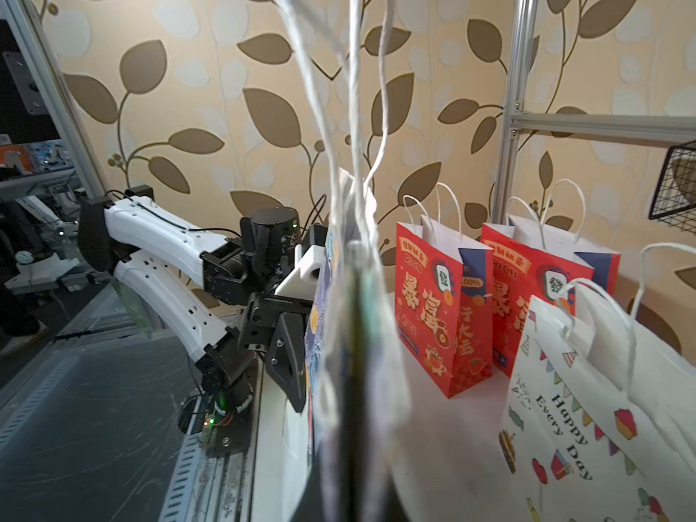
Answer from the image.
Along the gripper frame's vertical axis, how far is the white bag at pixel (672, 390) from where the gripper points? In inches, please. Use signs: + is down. 4.3
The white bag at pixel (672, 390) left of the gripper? no
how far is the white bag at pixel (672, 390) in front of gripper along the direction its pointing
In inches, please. 4.1
